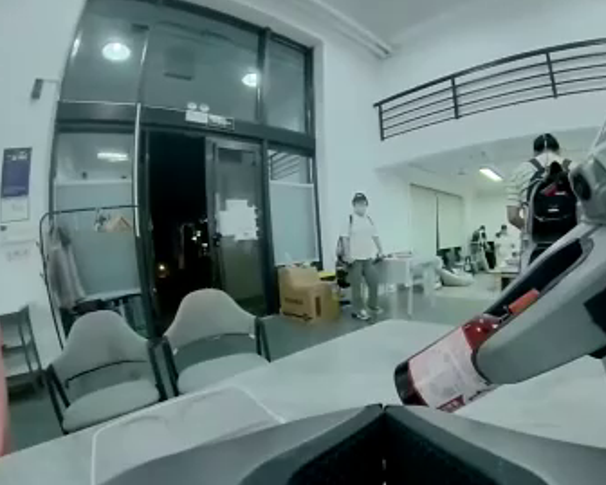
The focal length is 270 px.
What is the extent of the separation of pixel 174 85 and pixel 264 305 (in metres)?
3.124

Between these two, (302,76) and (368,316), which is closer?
(368,316)

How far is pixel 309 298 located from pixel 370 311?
2.798 ft

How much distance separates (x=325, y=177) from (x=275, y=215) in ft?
3.198

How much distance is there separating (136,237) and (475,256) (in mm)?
6794

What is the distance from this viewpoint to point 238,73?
12.259 ft

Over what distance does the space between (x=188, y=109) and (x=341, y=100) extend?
2.397 meters

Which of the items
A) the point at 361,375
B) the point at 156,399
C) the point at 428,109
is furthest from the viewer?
the point at 428,109

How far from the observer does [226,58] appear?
11.836 feet

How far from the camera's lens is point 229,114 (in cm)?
367.3

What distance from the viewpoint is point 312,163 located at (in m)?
4.432

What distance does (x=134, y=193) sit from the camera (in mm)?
2990

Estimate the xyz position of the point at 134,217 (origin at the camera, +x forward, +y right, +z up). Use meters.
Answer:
(2.976, -1.882, 0.304)

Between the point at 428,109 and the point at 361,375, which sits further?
the point at 428,109

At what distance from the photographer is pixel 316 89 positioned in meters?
4.275

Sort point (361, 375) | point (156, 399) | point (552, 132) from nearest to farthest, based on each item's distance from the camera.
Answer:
point (361, 375)
point (156, 399)
point (552, 132)

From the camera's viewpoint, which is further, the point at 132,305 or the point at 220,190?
the point at 220,190

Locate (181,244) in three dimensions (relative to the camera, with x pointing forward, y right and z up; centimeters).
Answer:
(333.5, -147.6, -0.4)

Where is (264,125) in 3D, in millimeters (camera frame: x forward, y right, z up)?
(3896, -594, 1670)

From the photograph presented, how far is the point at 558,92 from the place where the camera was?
2372 millimetres

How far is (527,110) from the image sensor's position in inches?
107.56

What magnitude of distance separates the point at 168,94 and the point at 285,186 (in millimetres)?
1998

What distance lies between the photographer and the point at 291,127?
4.245 metres
